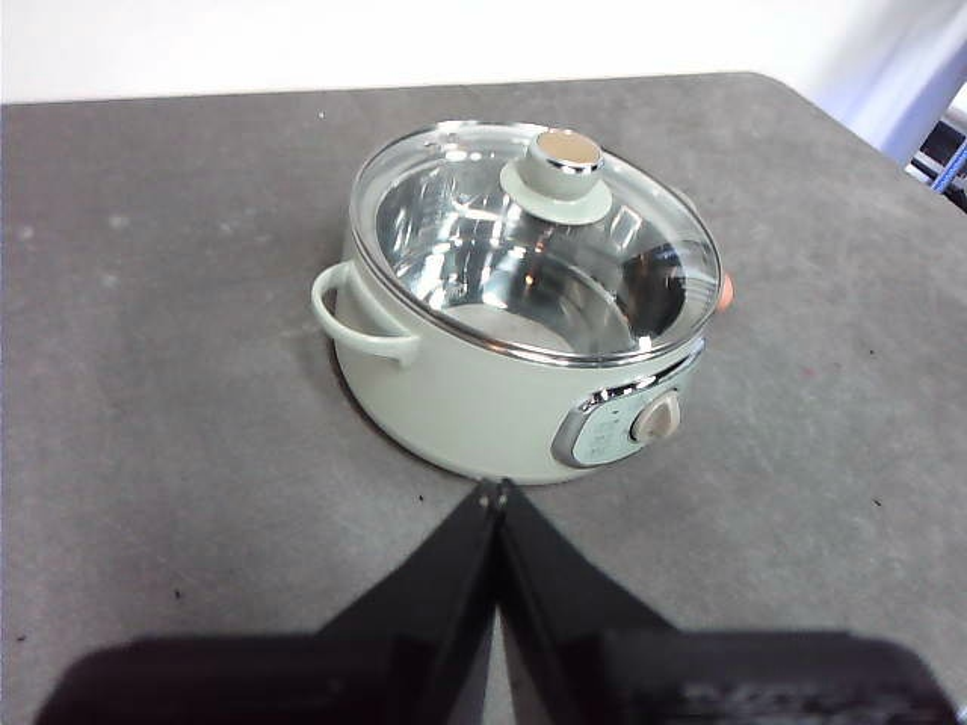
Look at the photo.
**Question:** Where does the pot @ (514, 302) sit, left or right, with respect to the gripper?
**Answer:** In this image, the pot @ (514, 302) sits on the gripper's right.

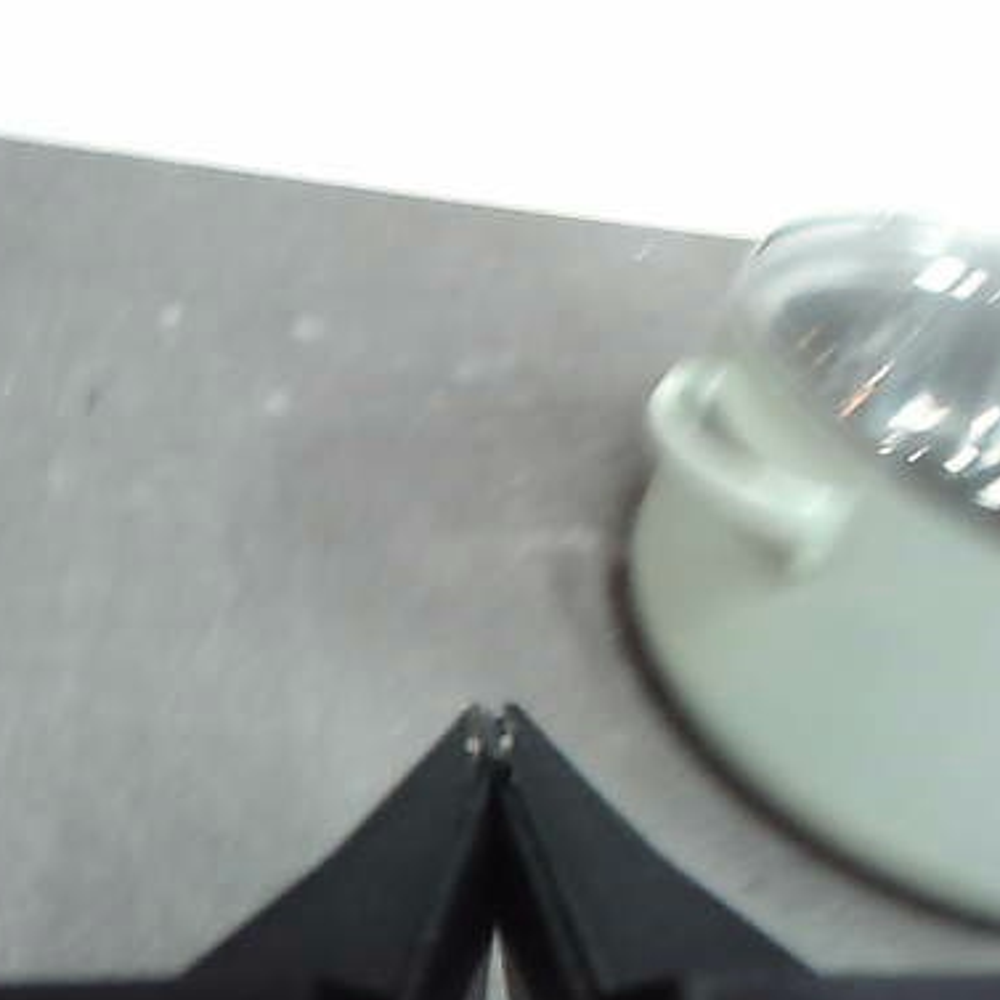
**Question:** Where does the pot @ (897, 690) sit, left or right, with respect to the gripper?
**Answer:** In this image, the pot @ (897, 690) sits on the gripper's right.

